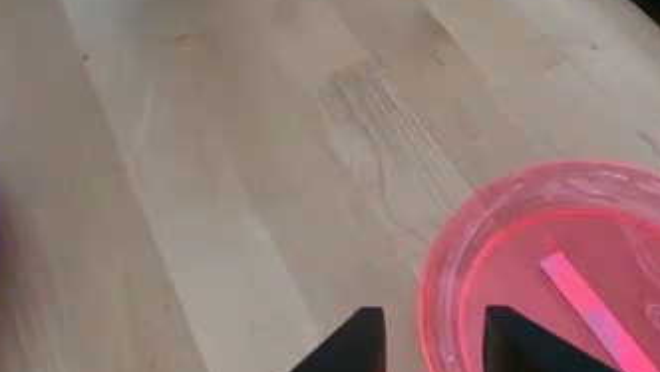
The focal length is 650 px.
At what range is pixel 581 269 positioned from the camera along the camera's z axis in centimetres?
27.4

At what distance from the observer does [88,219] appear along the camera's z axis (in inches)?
11.58

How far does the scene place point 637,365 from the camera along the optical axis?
24.8 centimetres

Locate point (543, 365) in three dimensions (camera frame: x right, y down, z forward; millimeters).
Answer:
(27, 22, 78)

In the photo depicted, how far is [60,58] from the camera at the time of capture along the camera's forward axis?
1.168 feet

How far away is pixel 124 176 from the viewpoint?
308 mm

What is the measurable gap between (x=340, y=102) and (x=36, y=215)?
154mm

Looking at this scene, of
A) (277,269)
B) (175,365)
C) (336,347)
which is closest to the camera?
(336,347)

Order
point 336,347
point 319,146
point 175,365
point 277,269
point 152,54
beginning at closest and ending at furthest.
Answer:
point 336,347, point 175,365, point 277,269, point 319,146, point 152,54

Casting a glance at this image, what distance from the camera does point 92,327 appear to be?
0.866 feet

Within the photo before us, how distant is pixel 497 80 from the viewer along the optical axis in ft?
1.120

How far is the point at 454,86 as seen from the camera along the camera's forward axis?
13.35 inches

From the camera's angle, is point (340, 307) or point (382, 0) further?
point (382, 0)

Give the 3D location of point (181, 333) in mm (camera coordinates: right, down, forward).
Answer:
(-60, 60, 261)

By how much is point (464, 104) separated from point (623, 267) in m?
0.114

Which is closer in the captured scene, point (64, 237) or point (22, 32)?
point (64, 237)

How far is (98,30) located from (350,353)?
1.088 ft

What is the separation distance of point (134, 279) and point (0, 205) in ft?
0.253

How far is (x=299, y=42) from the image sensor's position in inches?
14.15

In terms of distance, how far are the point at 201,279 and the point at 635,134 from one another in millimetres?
224

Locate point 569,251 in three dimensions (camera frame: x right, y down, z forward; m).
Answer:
(0.107, 0.029, 0.279)

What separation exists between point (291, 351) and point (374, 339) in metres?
0.174

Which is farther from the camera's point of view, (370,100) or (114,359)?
(370,100)
